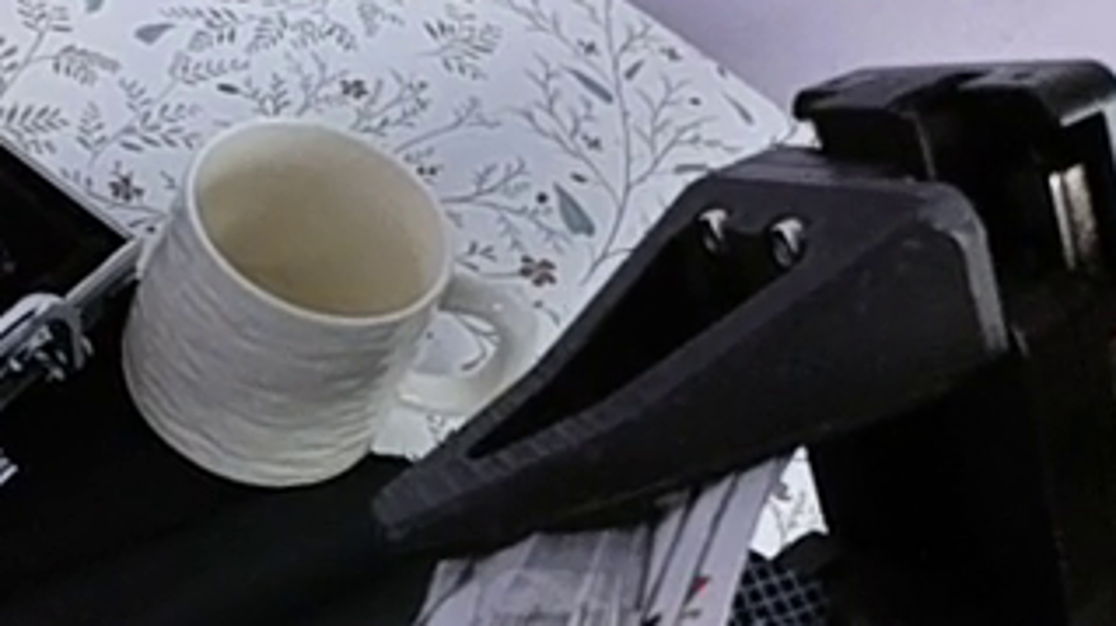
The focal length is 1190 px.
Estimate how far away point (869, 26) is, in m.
0.72
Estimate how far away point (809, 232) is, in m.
0.14
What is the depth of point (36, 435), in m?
0.37
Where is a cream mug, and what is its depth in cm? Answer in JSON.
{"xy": [320, 351], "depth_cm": 35.0}
